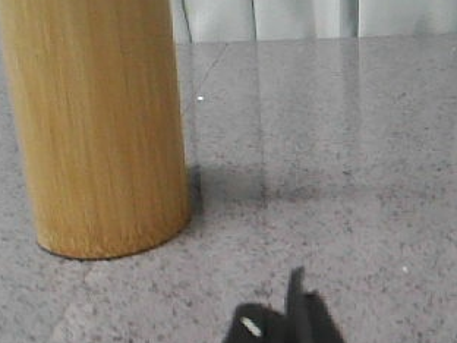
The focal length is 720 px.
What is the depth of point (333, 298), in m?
0.310
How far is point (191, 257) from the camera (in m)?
0.351
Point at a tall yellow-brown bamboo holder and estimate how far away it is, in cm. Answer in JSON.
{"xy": [85, 31], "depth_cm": 31.0}
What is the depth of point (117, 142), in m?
0.332
